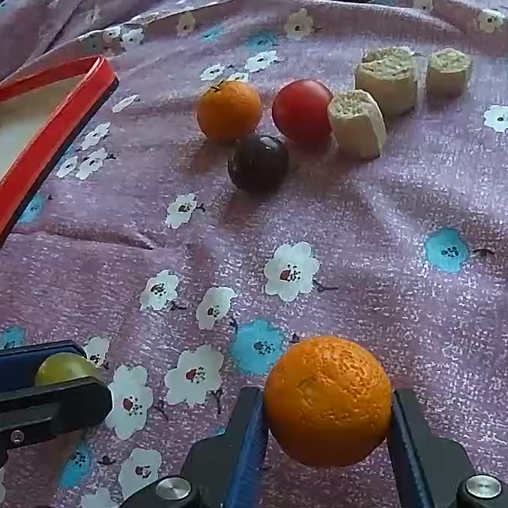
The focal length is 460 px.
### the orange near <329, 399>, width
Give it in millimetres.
31 mm

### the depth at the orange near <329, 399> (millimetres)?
107 mm

